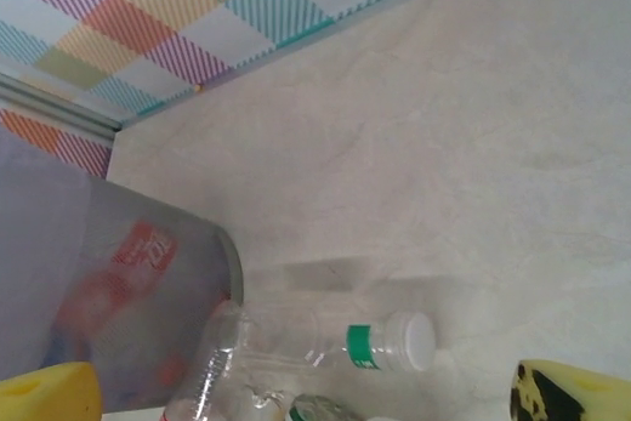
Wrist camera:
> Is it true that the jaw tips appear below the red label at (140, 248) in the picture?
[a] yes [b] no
a
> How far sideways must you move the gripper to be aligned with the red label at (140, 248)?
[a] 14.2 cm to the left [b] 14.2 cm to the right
a
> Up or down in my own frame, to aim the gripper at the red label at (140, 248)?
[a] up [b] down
b
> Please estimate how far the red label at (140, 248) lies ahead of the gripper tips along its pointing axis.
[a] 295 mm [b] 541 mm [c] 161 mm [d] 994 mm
a
